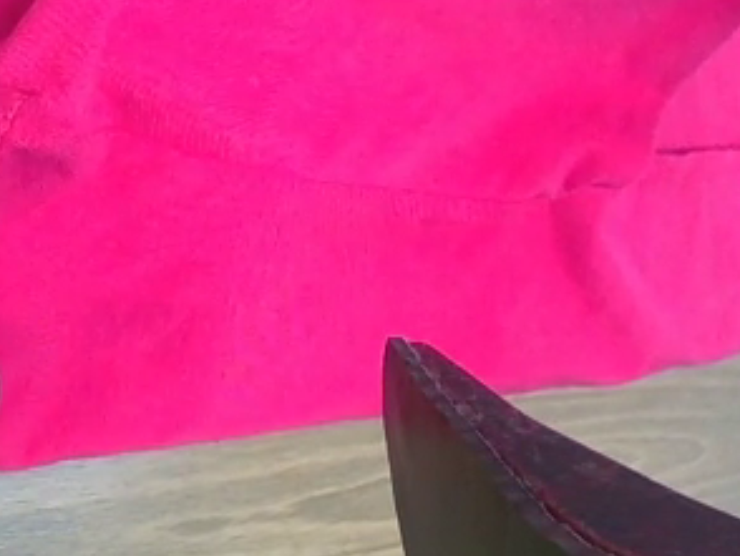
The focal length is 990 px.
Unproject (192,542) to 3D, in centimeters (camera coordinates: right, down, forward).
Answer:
(-4.7, 7.0, 25.7)

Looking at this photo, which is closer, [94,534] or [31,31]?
[31,31]

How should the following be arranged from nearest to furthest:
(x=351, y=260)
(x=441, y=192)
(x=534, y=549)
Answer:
(x=534, y=549), (x=351, y=260), (x=441, y=192)

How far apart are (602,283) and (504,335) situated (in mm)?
51

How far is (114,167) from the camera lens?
8.10 inches

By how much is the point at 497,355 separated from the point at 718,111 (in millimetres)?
172

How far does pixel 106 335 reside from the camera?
21.2cm

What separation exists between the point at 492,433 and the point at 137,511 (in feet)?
0.52

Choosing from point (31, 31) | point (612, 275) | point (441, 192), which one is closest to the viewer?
point (31, 31)

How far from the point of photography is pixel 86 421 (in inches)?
8.41

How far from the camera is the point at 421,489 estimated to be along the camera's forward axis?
130 millimetres

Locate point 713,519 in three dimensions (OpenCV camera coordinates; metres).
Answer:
(0.028, 0.020, 0.087)

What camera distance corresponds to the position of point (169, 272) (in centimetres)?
22.2

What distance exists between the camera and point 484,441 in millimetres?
104

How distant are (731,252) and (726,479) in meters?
0.13

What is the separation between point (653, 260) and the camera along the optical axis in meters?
0.40

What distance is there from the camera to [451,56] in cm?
27.5

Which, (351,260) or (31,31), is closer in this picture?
(31,31)

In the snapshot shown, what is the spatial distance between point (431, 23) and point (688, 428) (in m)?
0.28

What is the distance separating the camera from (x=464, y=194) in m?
0.30

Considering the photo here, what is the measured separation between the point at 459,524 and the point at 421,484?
0.064 ft

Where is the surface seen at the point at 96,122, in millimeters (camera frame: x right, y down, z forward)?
(-56, -32, 198)
